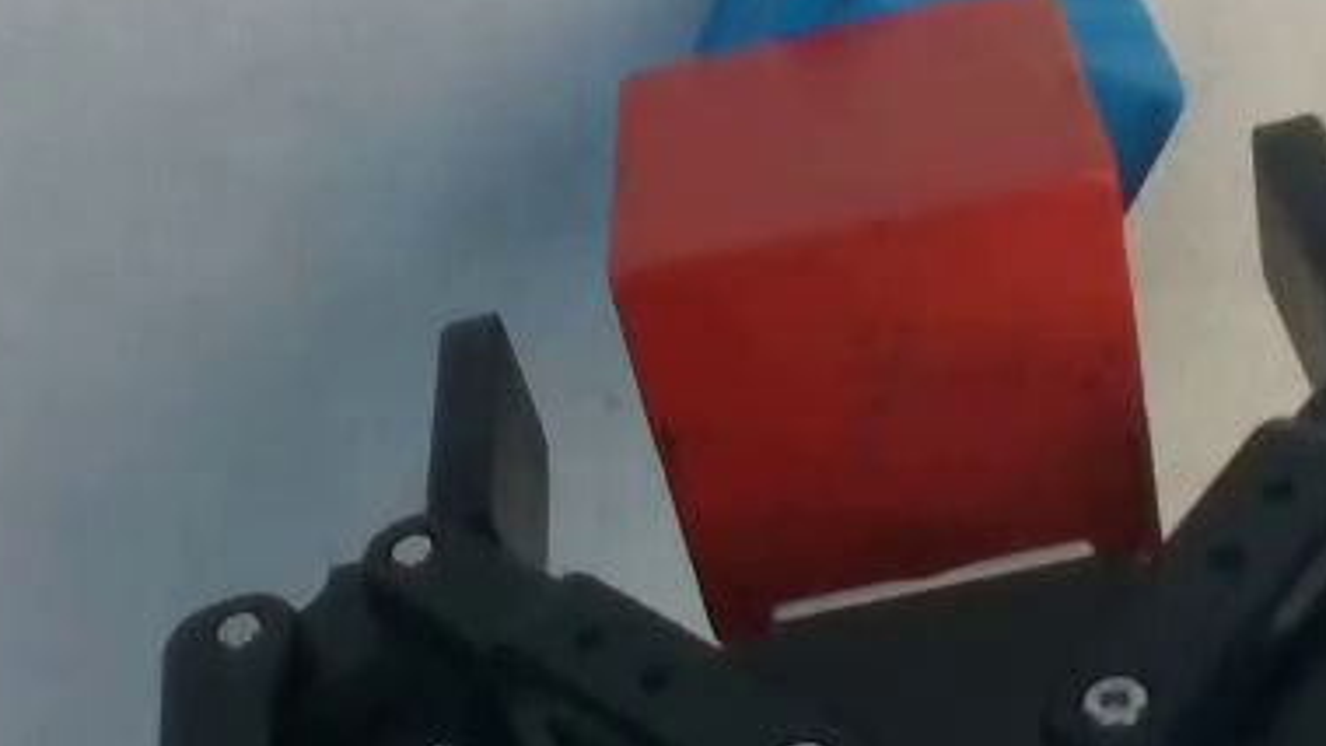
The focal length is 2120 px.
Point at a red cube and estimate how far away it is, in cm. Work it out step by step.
Location: (872, 285)
Opposite edges: (636, 362), (1125, 258)
Apparent size = √((1125 - 636)² + (362 - 258)²) = 500 px
Physical size ≈ 4.8 cm
Distance = focal length × physical size / apparent size = 2120 × 4.8 / 500 = 20.4 cm
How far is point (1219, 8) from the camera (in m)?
0.292
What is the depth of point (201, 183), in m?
0.312
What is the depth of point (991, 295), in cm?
20.5
